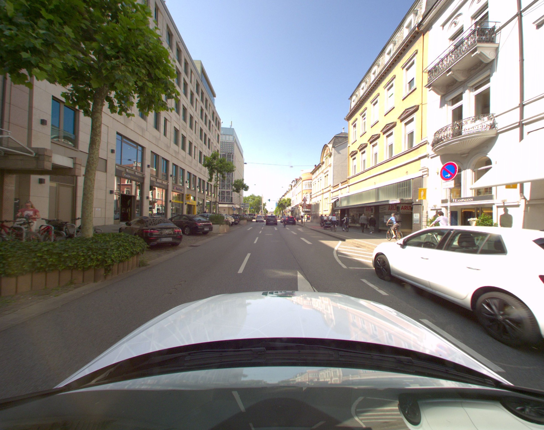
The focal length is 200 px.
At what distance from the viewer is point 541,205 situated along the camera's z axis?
7.89 metres

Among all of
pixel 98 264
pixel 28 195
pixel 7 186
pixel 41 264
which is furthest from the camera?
pixel 28 195

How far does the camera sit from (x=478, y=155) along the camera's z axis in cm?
1022

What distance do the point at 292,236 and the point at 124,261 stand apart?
10.9 meters

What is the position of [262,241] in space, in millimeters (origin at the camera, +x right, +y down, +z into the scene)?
(-792, 1603, 11991)

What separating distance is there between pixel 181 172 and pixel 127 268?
2779 centimetres

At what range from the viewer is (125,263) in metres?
5.69

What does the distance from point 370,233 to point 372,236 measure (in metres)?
2.45

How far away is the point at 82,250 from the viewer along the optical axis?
15.2 feet

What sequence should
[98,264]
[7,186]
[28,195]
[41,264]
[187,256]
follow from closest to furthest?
[41,264] → [98,264] → [187,256] → [7,186] → [28,195]

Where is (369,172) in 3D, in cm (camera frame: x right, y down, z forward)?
(992, -427, 2160)

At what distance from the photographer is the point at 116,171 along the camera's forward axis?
1692cm

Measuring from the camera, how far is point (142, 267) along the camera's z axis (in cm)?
620

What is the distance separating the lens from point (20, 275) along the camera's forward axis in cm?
404

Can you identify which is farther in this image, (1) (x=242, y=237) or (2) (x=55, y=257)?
(1) (x=242, y=237)

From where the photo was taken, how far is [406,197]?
601 inches

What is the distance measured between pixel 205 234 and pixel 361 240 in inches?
437

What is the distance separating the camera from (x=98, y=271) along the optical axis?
15.9 feet

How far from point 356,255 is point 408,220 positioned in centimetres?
1071

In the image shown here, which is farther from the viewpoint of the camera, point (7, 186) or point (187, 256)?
point (7, 186)

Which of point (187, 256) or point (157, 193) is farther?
point (157, 193)

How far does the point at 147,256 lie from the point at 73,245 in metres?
3.17

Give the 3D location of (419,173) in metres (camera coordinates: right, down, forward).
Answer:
(9.87, -2.72, 14.03)
